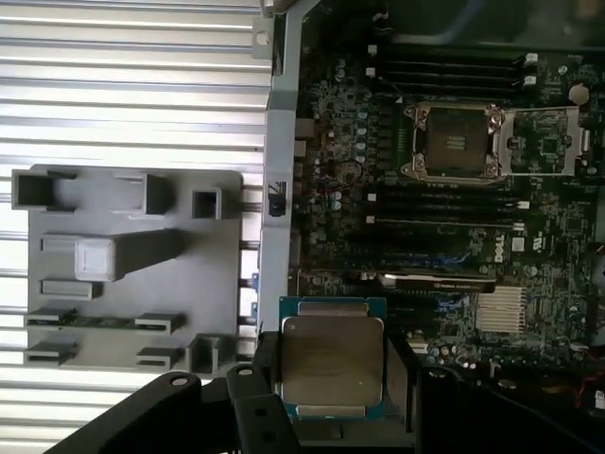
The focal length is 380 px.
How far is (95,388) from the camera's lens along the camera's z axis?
399mm

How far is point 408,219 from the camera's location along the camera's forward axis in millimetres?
358

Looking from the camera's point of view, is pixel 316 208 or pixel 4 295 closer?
pixel 316 208

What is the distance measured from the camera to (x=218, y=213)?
34.2cm

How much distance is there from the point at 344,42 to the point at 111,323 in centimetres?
35.8

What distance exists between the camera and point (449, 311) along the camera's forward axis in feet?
1.20

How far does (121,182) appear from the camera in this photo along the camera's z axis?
37.9cm

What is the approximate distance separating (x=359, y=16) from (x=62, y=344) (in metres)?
0.42

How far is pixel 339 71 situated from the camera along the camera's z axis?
348 millimetres

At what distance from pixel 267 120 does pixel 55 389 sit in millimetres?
389

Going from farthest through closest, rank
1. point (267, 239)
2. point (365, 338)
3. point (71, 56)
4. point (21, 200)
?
1. point (71, 56)
2. point (21, 200)
3. point (267, 239)
4. point (365, 338)

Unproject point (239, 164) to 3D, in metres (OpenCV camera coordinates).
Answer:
(-0.065, -0.069, 0.383)

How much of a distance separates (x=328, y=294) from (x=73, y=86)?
33.6 centimetres

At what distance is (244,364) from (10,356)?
414mm

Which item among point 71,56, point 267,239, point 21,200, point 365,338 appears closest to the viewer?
point 365,338

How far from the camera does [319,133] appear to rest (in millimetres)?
356

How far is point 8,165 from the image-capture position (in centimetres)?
38.5

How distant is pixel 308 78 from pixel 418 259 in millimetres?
203

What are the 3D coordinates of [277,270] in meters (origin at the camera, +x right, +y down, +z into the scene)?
(-0.015, 0.022, 0.213)

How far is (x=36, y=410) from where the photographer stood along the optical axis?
1.311 feet

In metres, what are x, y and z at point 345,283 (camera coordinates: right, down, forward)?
(0.041, 0.050, 0.364)

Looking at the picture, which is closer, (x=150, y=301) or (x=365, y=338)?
(x=365, y=338)

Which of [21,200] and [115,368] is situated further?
[115,368]
